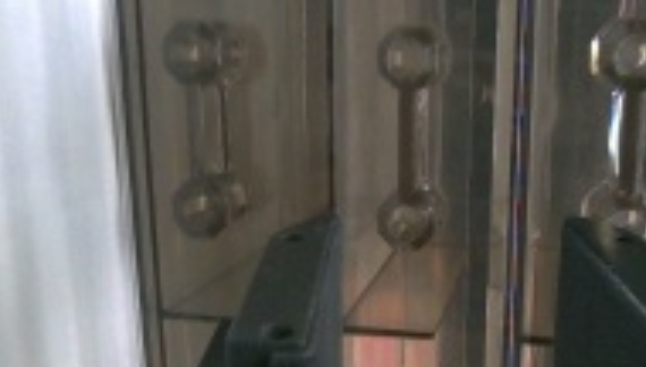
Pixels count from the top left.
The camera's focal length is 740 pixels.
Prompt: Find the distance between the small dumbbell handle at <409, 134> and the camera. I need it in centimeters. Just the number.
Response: 12.0

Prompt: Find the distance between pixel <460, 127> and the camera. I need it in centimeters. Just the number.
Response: 11.8

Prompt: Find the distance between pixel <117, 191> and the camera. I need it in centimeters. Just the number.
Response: 13.2

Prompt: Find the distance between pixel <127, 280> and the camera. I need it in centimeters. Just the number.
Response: 13.5

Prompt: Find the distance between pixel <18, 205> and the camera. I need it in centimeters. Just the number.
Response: 10.9

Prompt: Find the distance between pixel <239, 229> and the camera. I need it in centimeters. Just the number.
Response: 13.1

